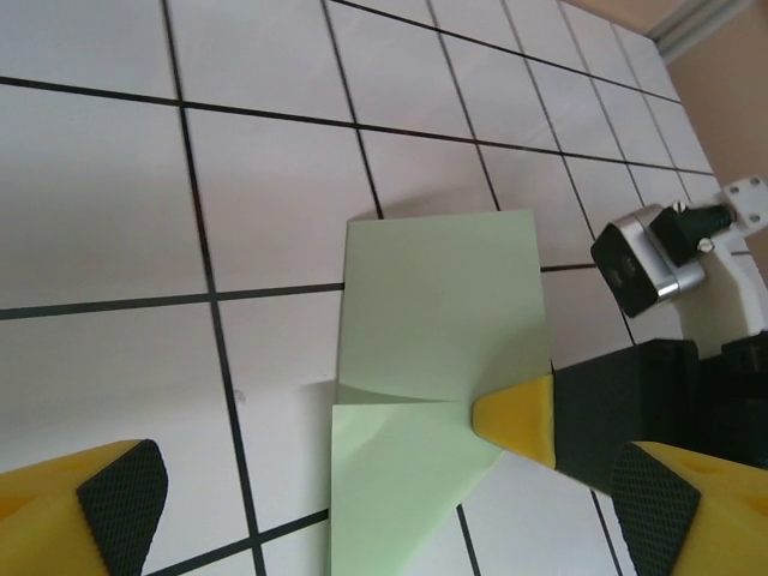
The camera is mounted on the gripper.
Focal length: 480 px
Operator: Which way is the paper at <438, 300> from the fingertips, left or right, and how far (metres)?
Robot: Maybe 0.025m right.
Operator: Distance of the paper at <438, 300> from the lens (metres)?
Robot: Somewhere near 0.229m.
